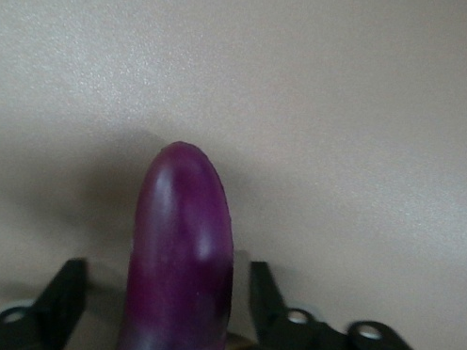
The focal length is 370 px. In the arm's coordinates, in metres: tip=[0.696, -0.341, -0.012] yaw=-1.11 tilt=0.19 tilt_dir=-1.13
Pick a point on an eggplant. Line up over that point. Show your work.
Eggplant: pixel (178, 303)
Spot straight below the gripper: (167, 275)
Gap right in the image ≈ 0.000 m
Gap up in the image ≈ 0.009 m (measured parallel to the ground, though from here the point appears below the landing spot)
Image right, in the arm's axes = (cos(yaw), sin(yaw)) = (cos(-1.11), sin(-1.11)) = (0.445, -0.896)
Image up, in the arm's axes = (-sin(yaw), cos(yaw)) = (0.896, 0.445)
Move = gap right × image right + gap up × image up = 0.000 × (0.445, -0.896) + 0.009 × (0.896, 0.445) = (0.008, 0.004) m
Target = tip + move = (0.696, -0.341) + (0.008, 0.004) = (0.704, -0.337) m
Length of the move = √(0.008² + 0.004²) = 0.009 m
Lined up before the move (within 0.02 m)? 0.009 < 0.02, so yes
